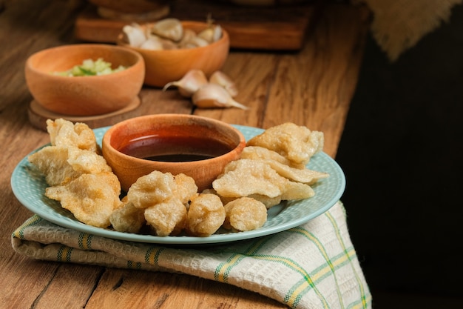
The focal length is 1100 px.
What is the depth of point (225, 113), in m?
1.039
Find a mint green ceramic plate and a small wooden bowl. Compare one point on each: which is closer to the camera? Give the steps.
Mint green ceramic plate: at (274, 223), depth ≈ 73.3 cm
Small wooden bowl: at (171, 145), depth ≈ 81.3 cm
Comparison: 73.3 < 81.3
Answer: mint green ceramic plate
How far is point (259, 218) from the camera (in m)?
0.715
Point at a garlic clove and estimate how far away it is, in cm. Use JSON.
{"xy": [214, 97], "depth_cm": 103.9}
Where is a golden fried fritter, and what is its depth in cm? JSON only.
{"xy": [89, 197], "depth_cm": 72.8}
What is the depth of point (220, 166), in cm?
76.5
